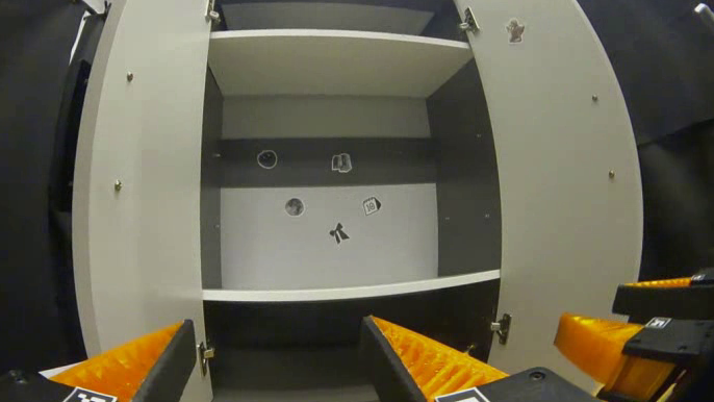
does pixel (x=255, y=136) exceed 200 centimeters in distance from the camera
No.
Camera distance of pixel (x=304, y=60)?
54.4 centimeters.
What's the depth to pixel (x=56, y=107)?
64.1 centimeters.
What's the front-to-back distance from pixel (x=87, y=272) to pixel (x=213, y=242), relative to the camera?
44.0 centimeters.
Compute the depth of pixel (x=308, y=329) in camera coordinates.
64.4 centimeters.
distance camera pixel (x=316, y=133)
71.4 centimeters.
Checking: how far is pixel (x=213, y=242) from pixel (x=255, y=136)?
27.4 centimeters.
